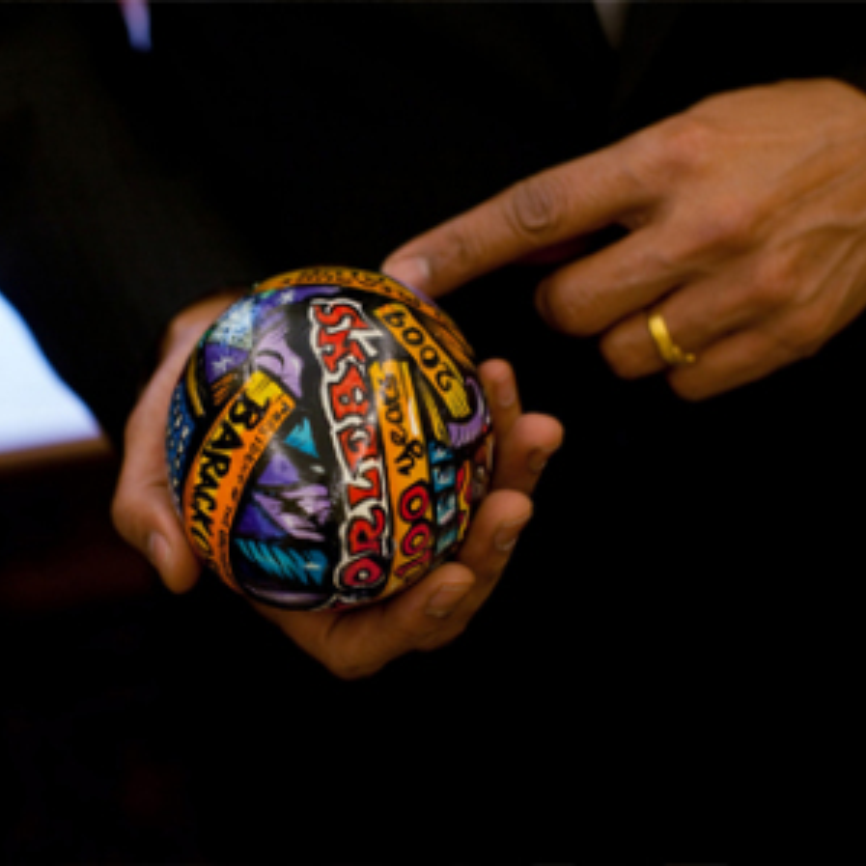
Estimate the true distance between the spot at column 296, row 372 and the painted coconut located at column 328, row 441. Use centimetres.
2.7 cm.
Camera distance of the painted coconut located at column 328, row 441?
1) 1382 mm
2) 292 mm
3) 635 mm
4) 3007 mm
2
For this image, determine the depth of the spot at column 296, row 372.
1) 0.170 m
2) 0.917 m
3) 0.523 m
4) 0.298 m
4
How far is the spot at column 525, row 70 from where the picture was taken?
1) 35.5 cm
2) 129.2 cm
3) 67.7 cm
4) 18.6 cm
1
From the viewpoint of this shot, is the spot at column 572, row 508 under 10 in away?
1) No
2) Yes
1
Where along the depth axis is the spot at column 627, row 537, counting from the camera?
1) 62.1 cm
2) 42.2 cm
2
